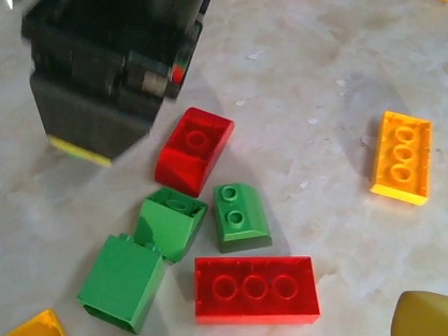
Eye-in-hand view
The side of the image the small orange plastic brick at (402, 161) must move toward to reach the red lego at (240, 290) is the left.
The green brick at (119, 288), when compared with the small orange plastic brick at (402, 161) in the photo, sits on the left.
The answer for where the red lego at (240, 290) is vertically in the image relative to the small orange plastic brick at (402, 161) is down.
